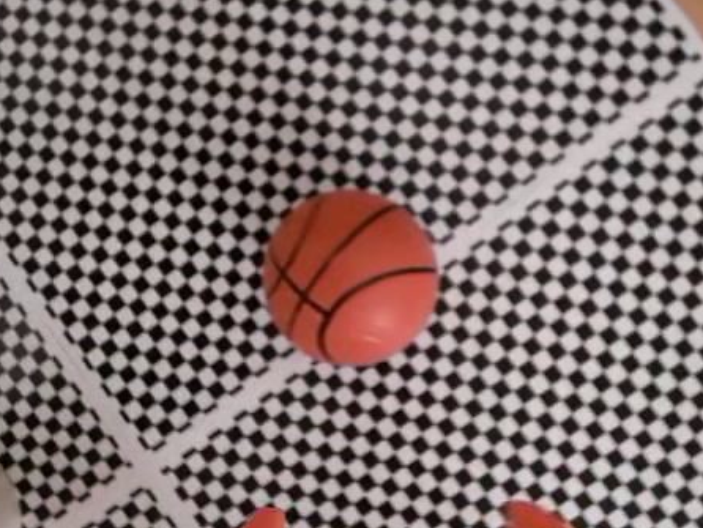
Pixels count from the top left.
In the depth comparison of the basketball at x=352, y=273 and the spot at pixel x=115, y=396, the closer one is the basketball at x=352, y=273.
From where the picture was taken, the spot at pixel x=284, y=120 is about 8.5 inches away.
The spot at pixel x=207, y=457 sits 9.2 inches from the camera.
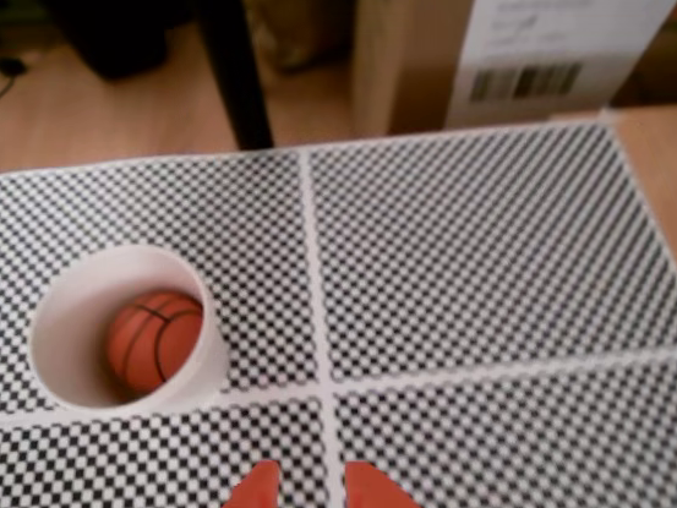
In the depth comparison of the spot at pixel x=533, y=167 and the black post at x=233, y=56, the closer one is the black post at x=233, y=56.
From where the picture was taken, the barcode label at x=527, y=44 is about 19.3 inches away.
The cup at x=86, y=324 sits 9.6 inches from the camera.
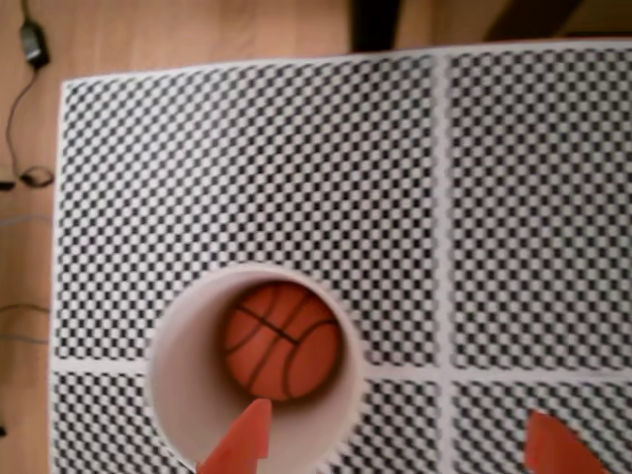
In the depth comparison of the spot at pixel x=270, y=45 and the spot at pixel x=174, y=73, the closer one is the spot at pixel x=174, y=73.
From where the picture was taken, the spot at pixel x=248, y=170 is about 9.6 inches away.
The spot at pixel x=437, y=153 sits 9.2 inches from the camera.
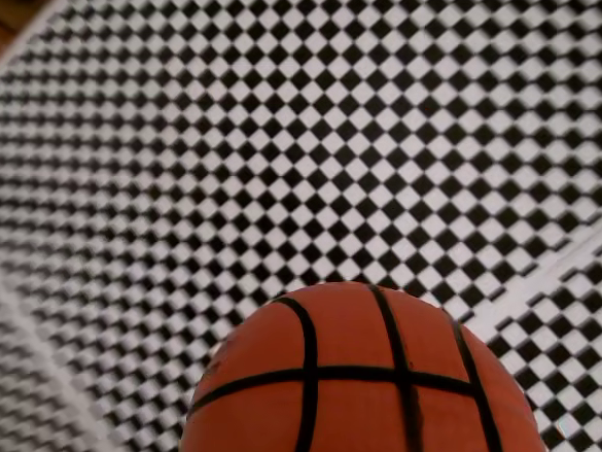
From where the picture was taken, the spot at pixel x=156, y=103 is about 5.8 inches away.
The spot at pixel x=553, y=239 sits 5.3 inches from the camera.
